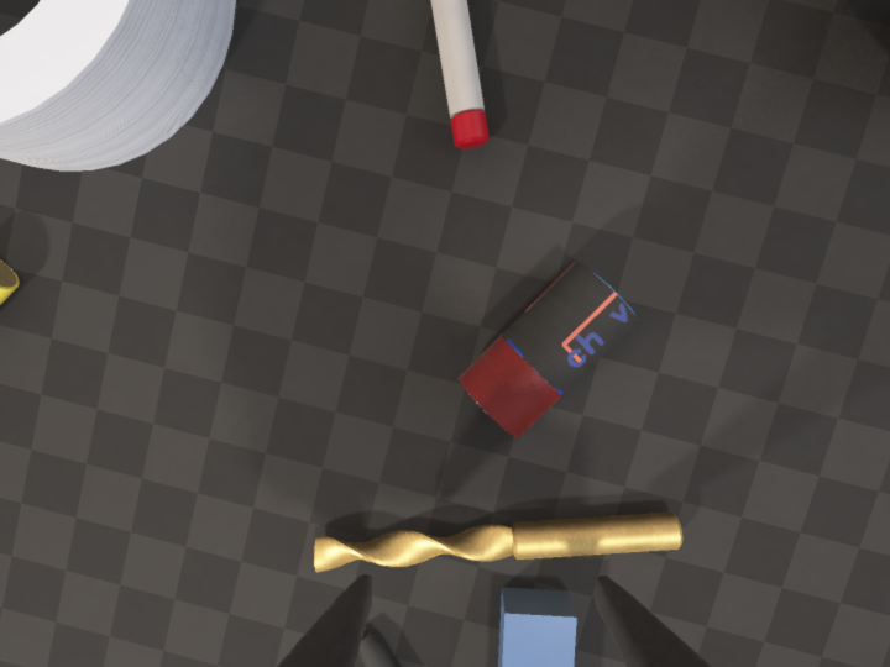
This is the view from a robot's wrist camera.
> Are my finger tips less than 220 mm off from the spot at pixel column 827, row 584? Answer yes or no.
Yes.
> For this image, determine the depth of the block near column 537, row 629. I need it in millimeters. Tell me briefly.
About 178 mm.
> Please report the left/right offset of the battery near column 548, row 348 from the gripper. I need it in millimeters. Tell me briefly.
Looks like 18 mm to the right.
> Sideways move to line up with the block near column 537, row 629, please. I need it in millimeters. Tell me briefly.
From here, 18 mm to the right.
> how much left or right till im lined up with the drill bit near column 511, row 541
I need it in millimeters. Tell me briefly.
Approximately 10 mm to the right.
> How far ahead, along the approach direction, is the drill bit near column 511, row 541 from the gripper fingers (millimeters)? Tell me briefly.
Approx. 16 mm.
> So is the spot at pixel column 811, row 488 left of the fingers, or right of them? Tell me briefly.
Right!
